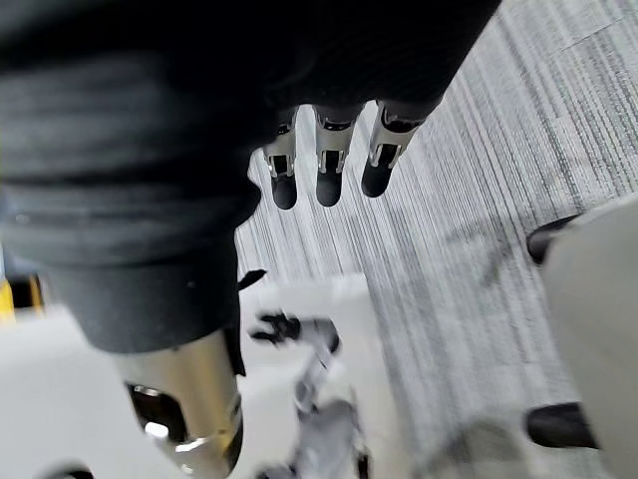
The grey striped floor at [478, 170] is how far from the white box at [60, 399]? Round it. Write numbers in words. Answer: twenty-five inches
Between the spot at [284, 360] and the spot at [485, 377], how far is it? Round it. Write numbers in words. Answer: fifteen inches
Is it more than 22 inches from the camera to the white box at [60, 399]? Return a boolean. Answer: false
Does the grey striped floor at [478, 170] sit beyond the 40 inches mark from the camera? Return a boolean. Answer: false
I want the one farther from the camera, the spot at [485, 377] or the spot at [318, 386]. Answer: the spot at [485, 377]
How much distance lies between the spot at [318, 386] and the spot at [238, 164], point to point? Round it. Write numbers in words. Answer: nineteen inches
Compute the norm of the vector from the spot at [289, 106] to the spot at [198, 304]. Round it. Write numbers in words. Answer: two inches
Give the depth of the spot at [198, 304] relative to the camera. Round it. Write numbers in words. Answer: three inches
